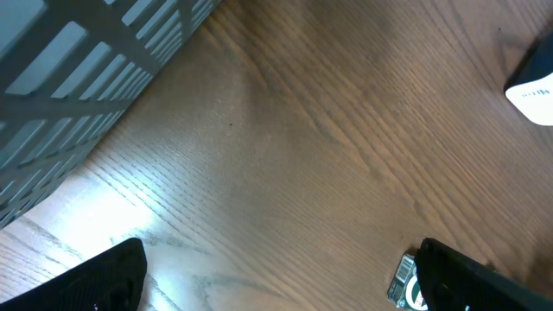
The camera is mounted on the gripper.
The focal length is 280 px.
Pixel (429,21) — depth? 34 cm
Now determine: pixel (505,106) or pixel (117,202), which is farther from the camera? pixel (505,106)
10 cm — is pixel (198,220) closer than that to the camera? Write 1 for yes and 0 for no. 0
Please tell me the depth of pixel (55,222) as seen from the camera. 27 cm
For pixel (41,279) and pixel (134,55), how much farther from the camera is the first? 10 cm
